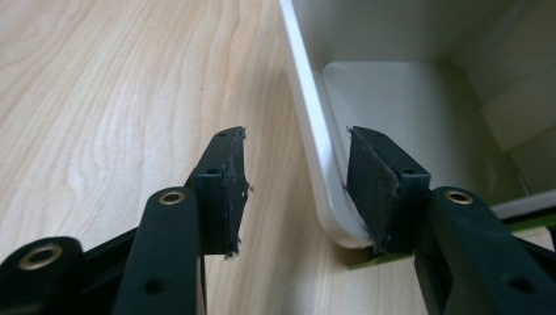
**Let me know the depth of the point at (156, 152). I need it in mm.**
169

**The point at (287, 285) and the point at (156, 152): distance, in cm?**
10.6

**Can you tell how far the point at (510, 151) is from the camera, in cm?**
19.9

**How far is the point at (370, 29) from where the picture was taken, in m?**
0.202

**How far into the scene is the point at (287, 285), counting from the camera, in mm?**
147

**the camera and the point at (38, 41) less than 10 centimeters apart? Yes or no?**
no

